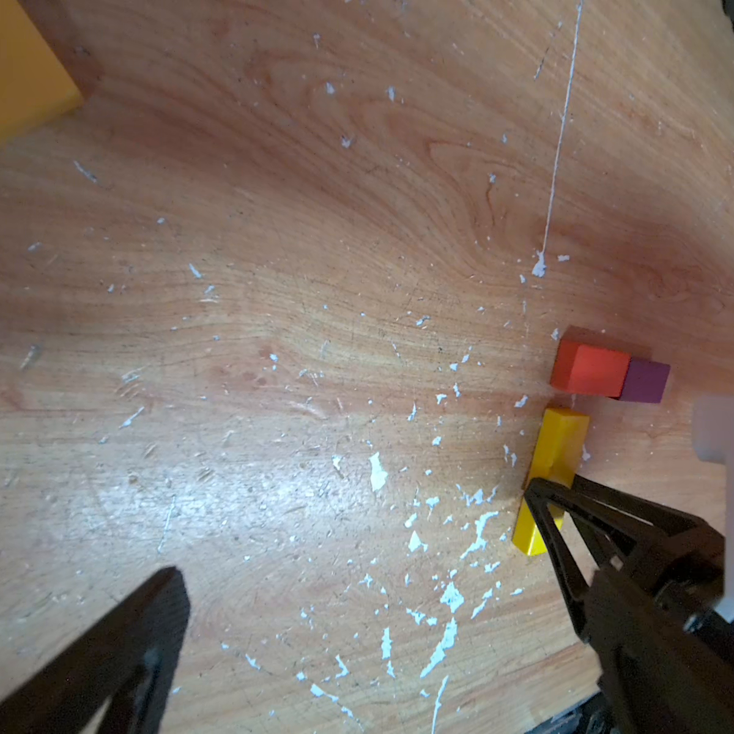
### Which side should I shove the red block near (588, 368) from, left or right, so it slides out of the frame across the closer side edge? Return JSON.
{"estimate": "left"}

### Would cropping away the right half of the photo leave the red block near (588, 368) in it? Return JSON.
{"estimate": "no"}

